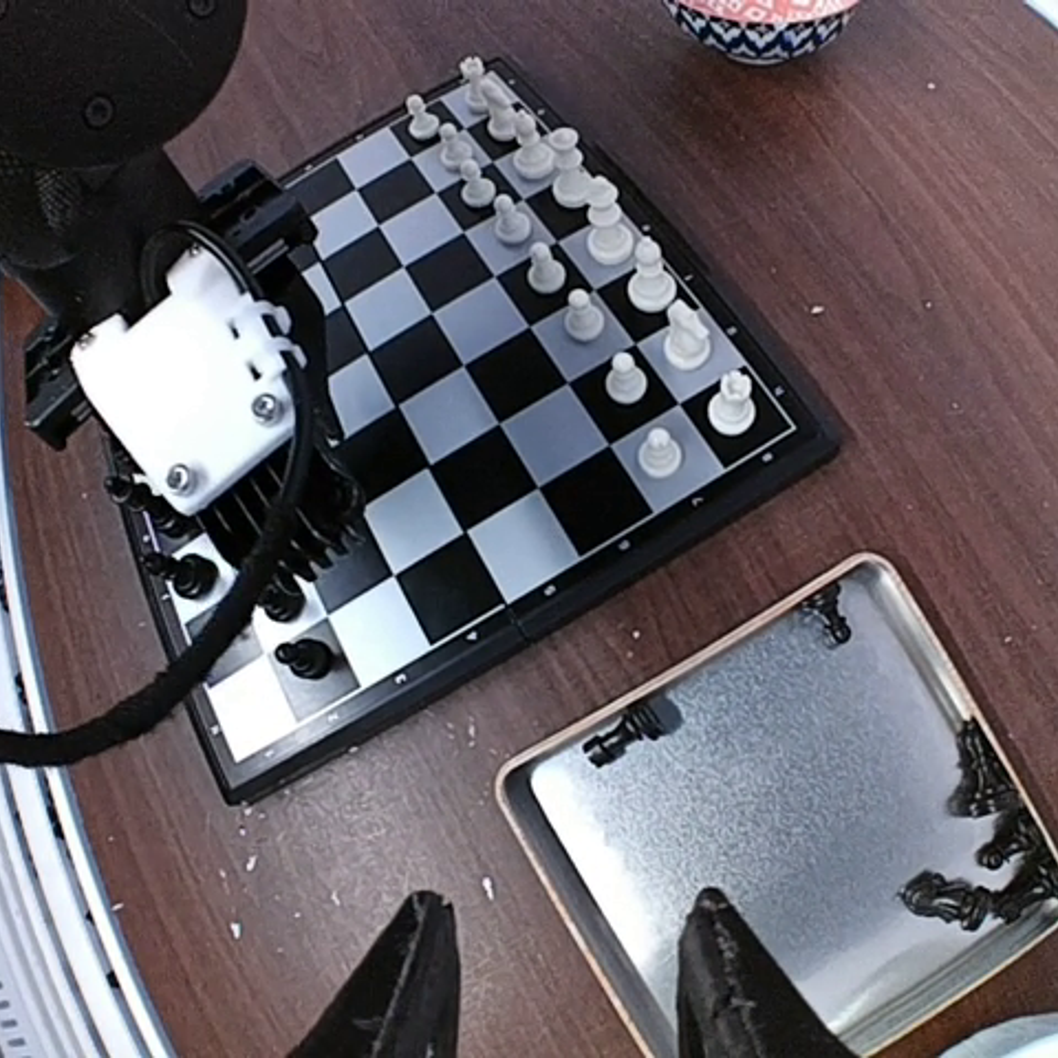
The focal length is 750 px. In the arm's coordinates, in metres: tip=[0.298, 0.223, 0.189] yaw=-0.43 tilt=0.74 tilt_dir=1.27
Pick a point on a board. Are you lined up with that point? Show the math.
Board: at (514, 512)
Going straight down, the gripper lands at: (625, 821)
Gap right in the picture ≈ -0.037 m
Gap up in the picture ≈ 0.116 m
Picture right, in the arm's axes = (cos(yaw), sin(yaw)) = (cos(-0.43), sin(-0.43)) = (0.909, -0.417)
Picture up, in the arm's axes = (-sin(yaw), cos(yaw)) = (0.417, 0.909)
Move = gap right * picture right + gap up * picture up = -0.037 * (0.909, -0.417) + 0.116 * (0.417, 0.909) = (0.015, 0.121) m
Target = tip + move = (0.298, 0.223) + (0.015, 0.121) = (0.313, 0.344) m
Distance to move = sqrt(0.015^2 + 0.121^2) = 0.122 m
Lined up (within 0.02 m)? 0.122 >= 0.02, so no
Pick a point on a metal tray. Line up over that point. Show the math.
Metal tray: at (803, 776)
Going straight down, the gripper lands at: (625, 821)
Gap right in the picture ≈ 0.066 m
Gap up in the picture ≈ 0.013 m
Picture right, in the arm's axes = (cos(yaw), sin(yaw)) = (cos(-0.43), sin(-0.43)) = (0.909, -0.417)
Picture up, in the arm's axes = (-sin(yaw), cos(yaw)) = (0.417, 0.909)
Move = gap right * picture right + gap up * picture up = 0.066 * (0.909, -0.417) + 0.013 * (0.417, 0.909) = (0.065, -0.016) m
Target = tip + move = (0.298, 0.223) + (0.065, -0.016) = (0.363, 0.207) m
Distance to move = sqrt(0.065^2 + (-0.016)^2) = 0.067 m
Lined up already (within 0.02 m)? 0.067 >= 0.02, so no
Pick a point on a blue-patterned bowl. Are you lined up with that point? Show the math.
Blue-patterned bowl: at (750, 42)
Going straight down, the gripper lands at: (625, 821)
Gap right in the picture ≈ 0.084 m
Gap up in the picture ≈ 0.340 m
Picture right, in the arm's axes = (cos(yaw), sin(yaw)) = (cos(-0.43), sin(-0.43)) = (0.909, -0.417)
Picture up, in the arm's axes = (-sin(yaw), cos(yaw)) = (0.417, 0.909)
Move = gap right * picture right + gap up * picture up = 0.084 * (0.909, -0.417) + 0.340 * (0.417, 0.909) = (0.218, 0.274) m
Target = tip + move = (0.298, 0.223) + (0.218, 0.274) = (0.516, 0.497) m
Distance to move = sqrt(0.218^2 + 0.274^2) = 0.350 m
Lined up (within 0.02 m)? 0.350 >= 0.02, so no
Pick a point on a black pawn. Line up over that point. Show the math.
Black pawn: at (192, 574)
Going straight down, the gripper lands at: (625, 821)
Gap right in the picture ≈ -0.173 m
Gap up in the picture ≈ 0.096 m
Picture right, in the arm's axes = (cos(yaw), sin(yaw)) = (cos(-0.43), sin(-0.43)) = (0.909, -0.417)
Picture up, in the arm's axes = (-sin(yaw), cos(yaw)) = (0.417, 0.909)
Move = gap right * picture right + gap up * picture up = -0.173 * (0.909, -0.417) + 0.096 * (0.417, 0.909) = (-0.117, 0.159) m
Target = tip + move = (0.298, 0.223) + (-0.117, 0.159) = (0.181, 0.382) m
Distance to move = sqrt((-0.117)^2 + 0.159^2) = 0.197 m
Lined up already (within 0.02 m)? 0.197 >= 0.02, so no
